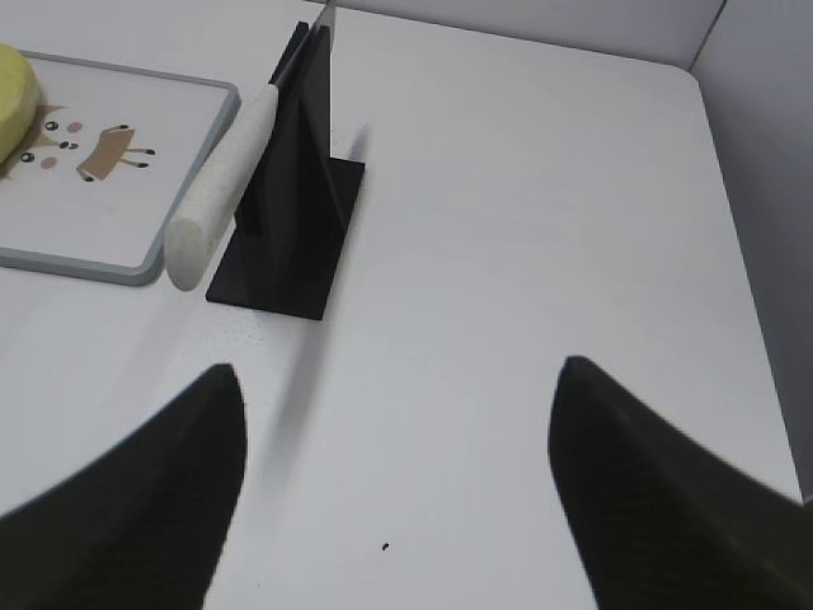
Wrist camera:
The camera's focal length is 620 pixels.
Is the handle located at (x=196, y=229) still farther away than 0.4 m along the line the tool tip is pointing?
No
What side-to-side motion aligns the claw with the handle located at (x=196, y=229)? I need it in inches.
3.3 in to the left
